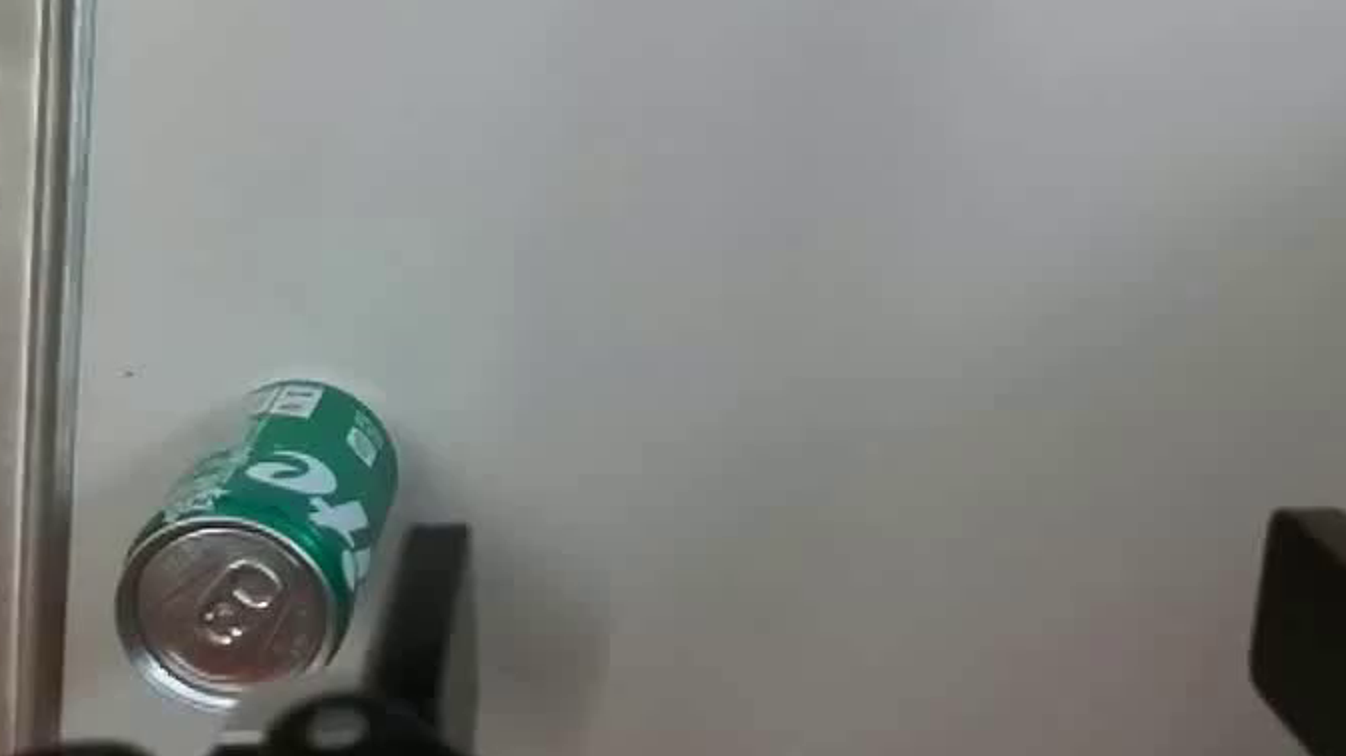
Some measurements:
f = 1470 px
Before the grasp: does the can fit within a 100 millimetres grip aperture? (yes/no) Yes.
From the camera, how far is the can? 355 millimetres.
